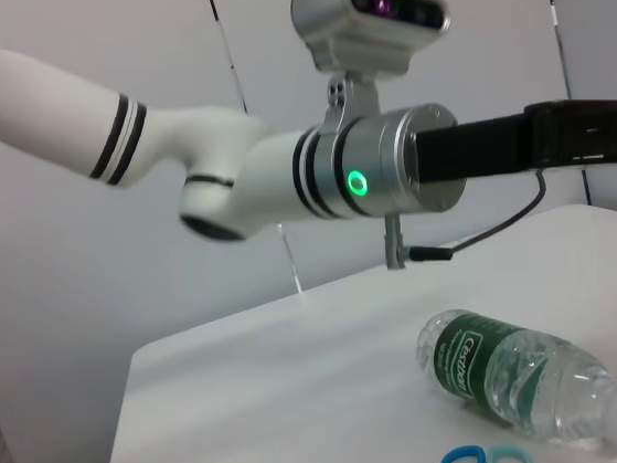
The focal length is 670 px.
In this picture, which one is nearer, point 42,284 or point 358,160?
point 358,160

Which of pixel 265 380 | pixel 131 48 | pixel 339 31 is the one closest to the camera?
pixel 339 31

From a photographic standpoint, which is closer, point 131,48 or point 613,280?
point 613,280

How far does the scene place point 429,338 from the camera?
1.561ft

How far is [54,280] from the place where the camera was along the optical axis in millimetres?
791

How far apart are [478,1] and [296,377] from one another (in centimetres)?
51.0

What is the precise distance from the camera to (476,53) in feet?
2.71

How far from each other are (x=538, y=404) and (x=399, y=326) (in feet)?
0.84

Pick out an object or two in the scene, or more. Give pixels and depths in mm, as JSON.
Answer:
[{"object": "bottle", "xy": [538, 379], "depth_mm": 387}]

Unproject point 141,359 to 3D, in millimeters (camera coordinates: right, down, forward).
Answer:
(-187, 144, 756)

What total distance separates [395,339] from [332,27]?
330mm

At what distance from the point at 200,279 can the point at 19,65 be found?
0.41m

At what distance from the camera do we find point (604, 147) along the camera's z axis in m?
0.30

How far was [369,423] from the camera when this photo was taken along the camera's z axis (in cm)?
48.2

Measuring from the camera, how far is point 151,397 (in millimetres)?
643

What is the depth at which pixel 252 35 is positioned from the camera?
0.78m

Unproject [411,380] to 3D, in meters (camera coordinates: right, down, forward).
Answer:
(0.081, 0.118, 0.526)

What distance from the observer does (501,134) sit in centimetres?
31.2
